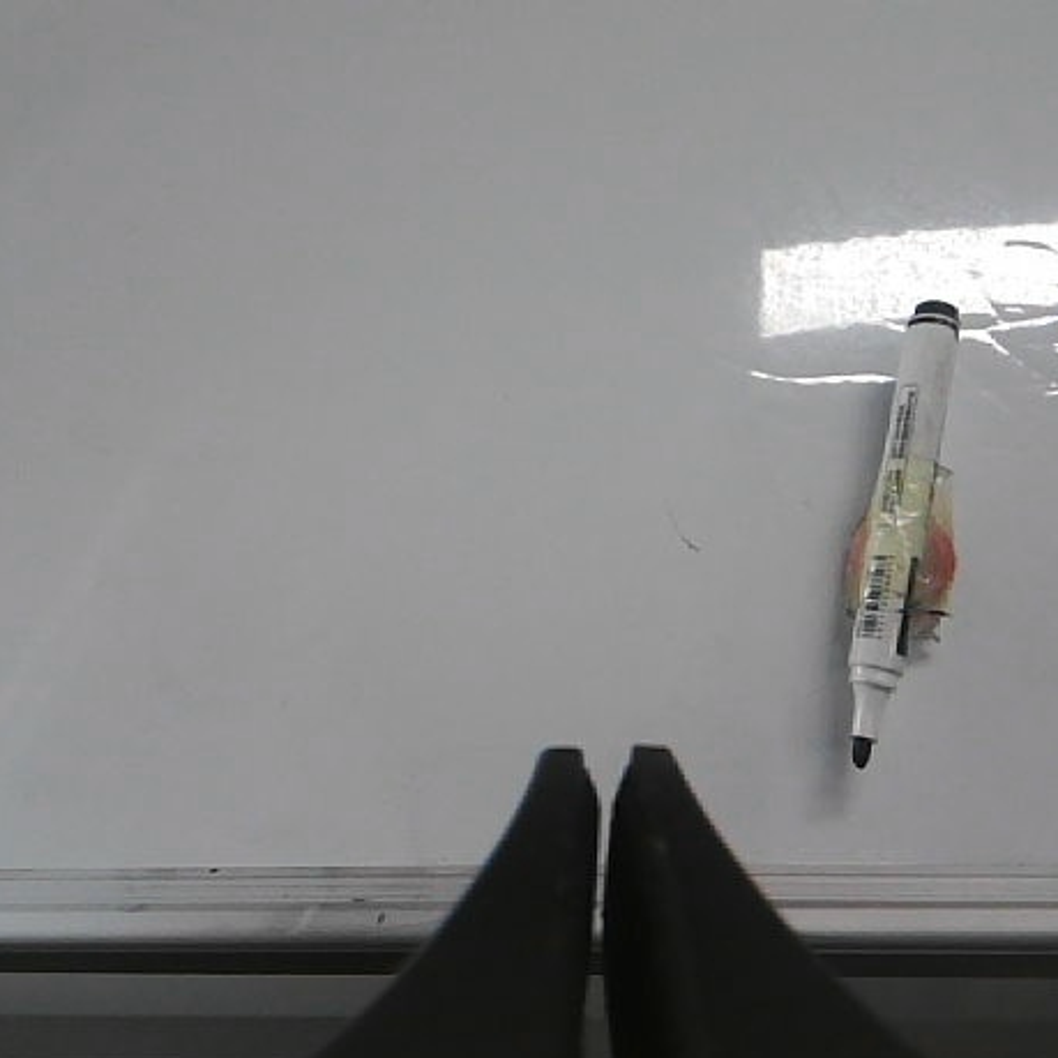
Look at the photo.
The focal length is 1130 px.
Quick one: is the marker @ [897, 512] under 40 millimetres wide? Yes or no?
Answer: Yes.
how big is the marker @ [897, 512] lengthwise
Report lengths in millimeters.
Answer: 138 millimetres.
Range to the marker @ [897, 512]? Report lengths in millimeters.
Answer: 320 millimetres.
